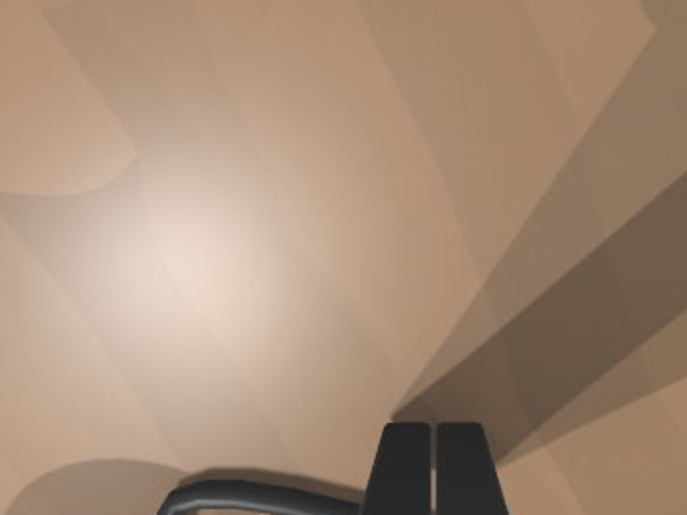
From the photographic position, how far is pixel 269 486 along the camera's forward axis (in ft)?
0.466

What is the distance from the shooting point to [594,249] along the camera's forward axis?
0.360 ft

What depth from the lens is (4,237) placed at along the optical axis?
0.132 m

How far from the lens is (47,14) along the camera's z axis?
0.112 m
